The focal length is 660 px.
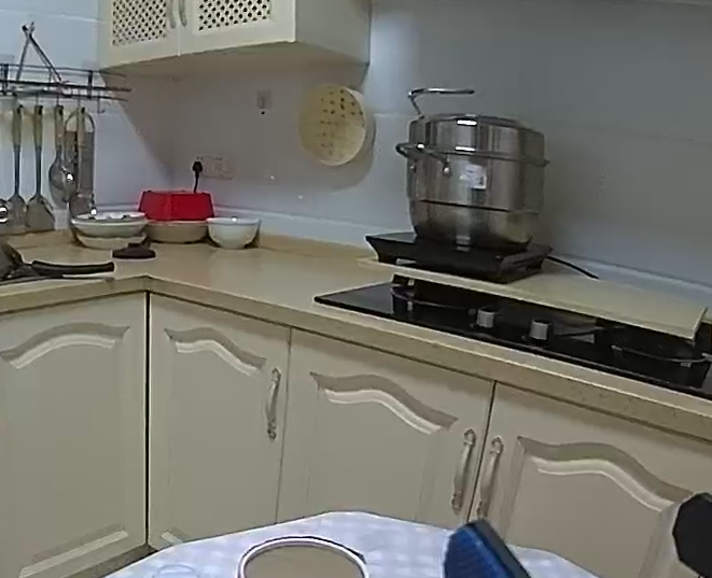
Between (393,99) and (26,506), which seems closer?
(26,506)

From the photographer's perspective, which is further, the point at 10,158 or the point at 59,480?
the point at 10,158

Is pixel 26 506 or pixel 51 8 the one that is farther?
pixel 51 8

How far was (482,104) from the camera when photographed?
156.9 cm

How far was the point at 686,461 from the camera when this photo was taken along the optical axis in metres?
0.85

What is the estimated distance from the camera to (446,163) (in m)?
1.23

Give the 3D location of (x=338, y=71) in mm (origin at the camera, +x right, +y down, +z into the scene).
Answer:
(-25, -593, 1761)

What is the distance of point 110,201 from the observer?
1.98 metres

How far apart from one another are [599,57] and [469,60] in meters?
0.33

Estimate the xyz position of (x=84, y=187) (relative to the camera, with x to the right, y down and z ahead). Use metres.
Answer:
(-0.804, -0.318, 1.867)

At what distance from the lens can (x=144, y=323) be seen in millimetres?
1445

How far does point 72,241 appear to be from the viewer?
182.6cm

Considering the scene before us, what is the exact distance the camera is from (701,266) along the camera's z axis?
1.33 m

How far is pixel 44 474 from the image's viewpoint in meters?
1.26

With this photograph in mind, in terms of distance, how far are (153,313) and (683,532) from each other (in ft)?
4.57

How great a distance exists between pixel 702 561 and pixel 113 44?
2006mm

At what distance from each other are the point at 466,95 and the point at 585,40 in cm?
38.5

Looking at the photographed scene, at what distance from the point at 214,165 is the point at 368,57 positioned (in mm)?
648

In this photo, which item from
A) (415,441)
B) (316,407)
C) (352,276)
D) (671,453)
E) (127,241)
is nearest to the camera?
(671,453)

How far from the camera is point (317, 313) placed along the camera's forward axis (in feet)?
3.88

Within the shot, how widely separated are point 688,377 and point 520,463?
31.5 centimetres

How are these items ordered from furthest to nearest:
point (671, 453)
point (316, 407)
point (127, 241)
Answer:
point (127, 241)
point (316, 407)
point (671, 453)

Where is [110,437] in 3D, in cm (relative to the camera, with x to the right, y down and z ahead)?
(-55.5, 34.1, 141.4)
